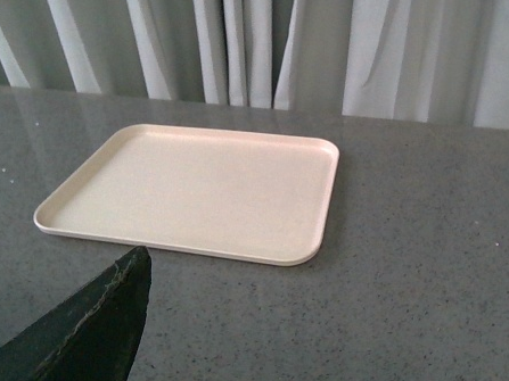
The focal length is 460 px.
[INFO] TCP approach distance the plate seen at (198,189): 0.366 meters
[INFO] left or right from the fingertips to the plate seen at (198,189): left
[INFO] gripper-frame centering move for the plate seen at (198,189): 0.130 meters left, 0.226 meters down
